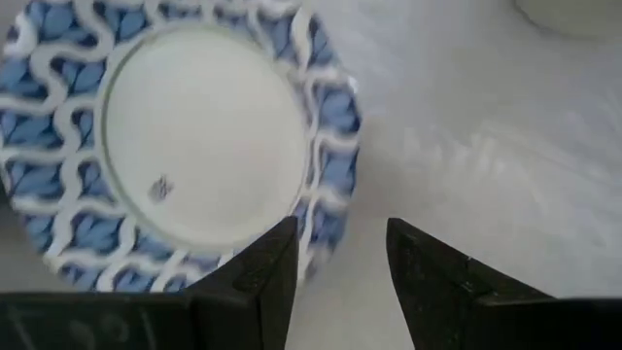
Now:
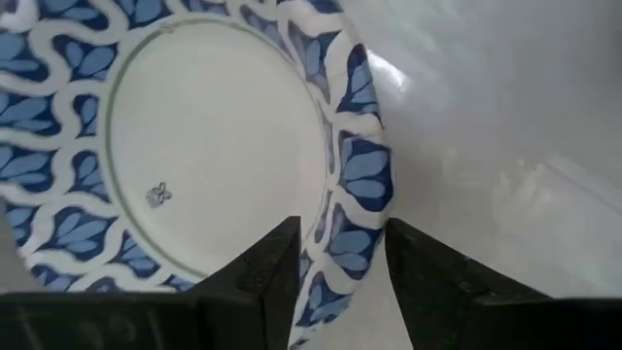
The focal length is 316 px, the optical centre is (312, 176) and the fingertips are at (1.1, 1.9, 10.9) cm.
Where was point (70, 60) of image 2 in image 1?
[66, 79]
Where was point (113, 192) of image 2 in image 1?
[117, 193]
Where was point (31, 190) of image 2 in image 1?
[47, 198]
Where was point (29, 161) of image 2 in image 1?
[40, 175]
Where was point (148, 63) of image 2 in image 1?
[136, 74]
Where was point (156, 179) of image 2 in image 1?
[157, 174]
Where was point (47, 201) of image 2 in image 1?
[62, 208]
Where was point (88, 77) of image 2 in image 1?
[83, 93]
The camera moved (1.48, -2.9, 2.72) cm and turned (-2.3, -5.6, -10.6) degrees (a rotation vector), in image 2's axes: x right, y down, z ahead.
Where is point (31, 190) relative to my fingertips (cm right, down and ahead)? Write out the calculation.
Same point in image 1: (47, 198)
Lens distortion: small
Corrected for the turn = (47, 198) rotated by (2.3, 5.6, 10.6) degrees = (97, 141)
Disparity in x = 97 - 31 = 66 px
Pixels from centre = 97 - 312 = -215 px
Depth = (focal length × move right - pixels from centre × move ahead) / disparity = (316 × 1.48 - (-215) × 2.72) / 66 = (467.68 - (-584.8)) / 66 = 1052.48 / 66 = 15.9 cm
Right of the camera ≈ -14.3 cm
Down from the camera ≈ 0.7 cm
From the fingertips = (right, down, depth) - fingertips = (-14.3, 0.7, 15.9) - (1.1, 1.9, 10.9) = (-15.4, -1.2, 5.0) cm
Between the fingers? no
